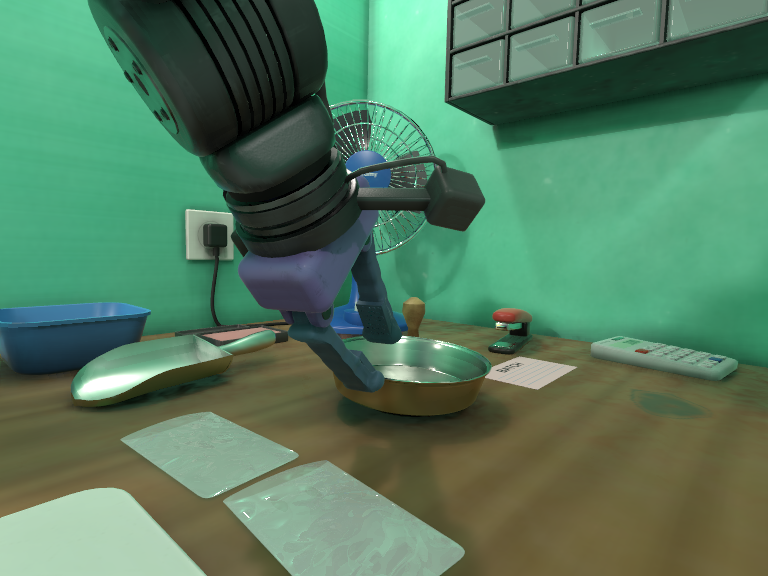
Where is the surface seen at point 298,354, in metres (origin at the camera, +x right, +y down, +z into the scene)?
(-0.114, 0.088, 0.575)

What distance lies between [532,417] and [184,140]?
33.1cm

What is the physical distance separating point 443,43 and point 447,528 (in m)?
0.90

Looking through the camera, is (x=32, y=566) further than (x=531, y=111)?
No

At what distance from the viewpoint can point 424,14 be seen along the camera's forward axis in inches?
35.46

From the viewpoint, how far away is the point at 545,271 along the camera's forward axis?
75.8 centimetres

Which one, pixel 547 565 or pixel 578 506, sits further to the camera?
pixel 578 506

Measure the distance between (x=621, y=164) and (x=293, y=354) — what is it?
0.57m

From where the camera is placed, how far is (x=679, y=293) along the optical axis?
63.0 cm

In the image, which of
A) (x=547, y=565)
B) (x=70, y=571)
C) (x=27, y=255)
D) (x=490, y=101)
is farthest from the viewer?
(x=490, y=101)

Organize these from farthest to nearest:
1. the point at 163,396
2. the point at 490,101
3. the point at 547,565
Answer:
the point at 490,101, the point at 163,396, the point at 547,565

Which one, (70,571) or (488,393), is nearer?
(70,571)

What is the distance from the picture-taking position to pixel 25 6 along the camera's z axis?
0.55 metres

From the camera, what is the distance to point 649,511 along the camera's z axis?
236 millimetres

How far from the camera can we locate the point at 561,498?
0.25 meters

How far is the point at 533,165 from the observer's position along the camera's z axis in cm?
76.4

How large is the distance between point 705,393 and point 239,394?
47.1 centimetres

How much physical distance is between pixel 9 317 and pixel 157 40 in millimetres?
548

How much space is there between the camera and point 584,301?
28.26 inches

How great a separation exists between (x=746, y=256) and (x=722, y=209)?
7.0 centimetres

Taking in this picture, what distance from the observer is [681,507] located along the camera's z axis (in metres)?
0.24

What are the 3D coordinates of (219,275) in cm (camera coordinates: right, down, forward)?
(-29.4, -2.2, 77.2)

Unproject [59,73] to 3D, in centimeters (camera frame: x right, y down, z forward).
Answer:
(-43.7, -28.9, 58.1)
